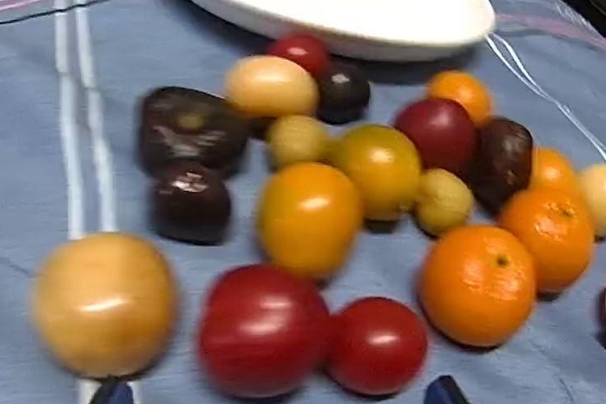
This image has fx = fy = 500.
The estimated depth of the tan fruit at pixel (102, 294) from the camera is 13.2 centimetres.
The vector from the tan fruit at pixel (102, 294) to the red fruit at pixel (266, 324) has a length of 4.5 centimetres.
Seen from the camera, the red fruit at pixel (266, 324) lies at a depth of 13.1 centimetres.
